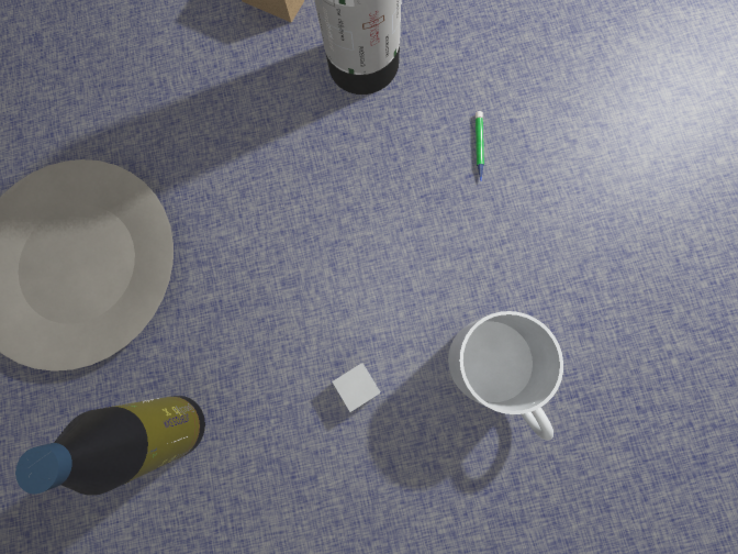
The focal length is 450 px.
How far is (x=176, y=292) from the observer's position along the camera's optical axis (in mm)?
522

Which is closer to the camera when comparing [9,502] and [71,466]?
[71,466]

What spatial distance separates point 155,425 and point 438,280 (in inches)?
12.48

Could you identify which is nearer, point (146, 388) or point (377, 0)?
point (377, 0)

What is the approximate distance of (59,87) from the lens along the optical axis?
577 mm

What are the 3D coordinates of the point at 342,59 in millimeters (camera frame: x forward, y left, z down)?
(498, 29, -239)

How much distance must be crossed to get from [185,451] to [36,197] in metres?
0.357

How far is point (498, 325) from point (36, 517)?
1.782 ft

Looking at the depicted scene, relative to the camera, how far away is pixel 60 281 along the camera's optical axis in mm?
526

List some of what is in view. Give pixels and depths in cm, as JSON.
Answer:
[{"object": "block", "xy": [356, 387], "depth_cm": 47.1}, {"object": "mug", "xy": [509, 366], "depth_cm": 48.7}, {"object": "pen", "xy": [479, 142], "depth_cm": 52.9}, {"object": "bottle", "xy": [113, 446], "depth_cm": 34.2}]

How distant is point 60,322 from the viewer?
51.7 cm

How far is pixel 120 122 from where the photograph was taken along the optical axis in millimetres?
564

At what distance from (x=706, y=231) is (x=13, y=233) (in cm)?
79.9

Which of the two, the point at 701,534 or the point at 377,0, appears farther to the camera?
the point at 701,534

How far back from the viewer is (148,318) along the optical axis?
501mm

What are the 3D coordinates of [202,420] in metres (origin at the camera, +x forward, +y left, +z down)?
(0.489, 0.181, 0.156)

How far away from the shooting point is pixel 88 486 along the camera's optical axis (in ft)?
1.095

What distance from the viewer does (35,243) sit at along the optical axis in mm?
536
